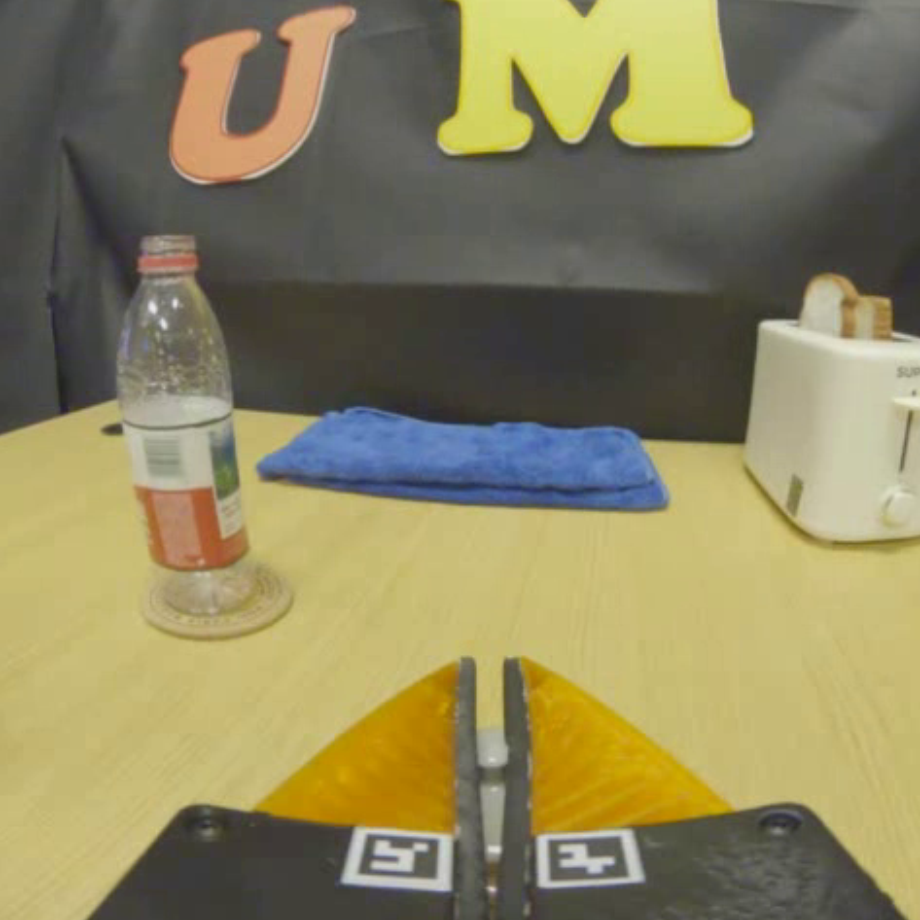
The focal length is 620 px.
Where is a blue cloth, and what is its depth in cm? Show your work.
Position in the image: (502, 465)
Edges: (284, 445), (658, 474)
Apparent span = sqrt((658 - 284)^2 + (474 - 445)^2) = 375 px
Physical span: about 34.7 cm
Depth = focal length * physical span / apparent span = 620 * 34.7 / 375 = 57.4 cm
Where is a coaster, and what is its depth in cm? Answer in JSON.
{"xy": [269, 596], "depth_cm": 32.5}
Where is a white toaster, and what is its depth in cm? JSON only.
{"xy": [856, 397], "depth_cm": 38.2}
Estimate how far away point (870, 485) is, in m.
0.384
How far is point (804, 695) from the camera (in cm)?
23.5
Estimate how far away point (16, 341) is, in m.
0.744
